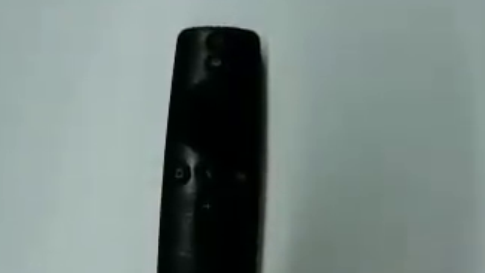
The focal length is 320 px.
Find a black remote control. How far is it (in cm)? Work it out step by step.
Position in the image: (212, 202)
Edges: (162, 203), (263, 210)
Size in the image = sqrt((263 - 162)^2 + (210 - 203)^2) = 101 px
Real size: about 4.1 cm
Distance from the camera = focal length * real size / size in the image = 320 * 4.1 / 101 = 13.0 cm
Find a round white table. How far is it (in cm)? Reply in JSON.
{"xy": [14, 90], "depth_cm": 14.9}
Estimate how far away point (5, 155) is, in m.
0.143
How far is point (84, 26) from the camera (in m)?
0.153
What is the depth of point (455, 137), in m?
0.132
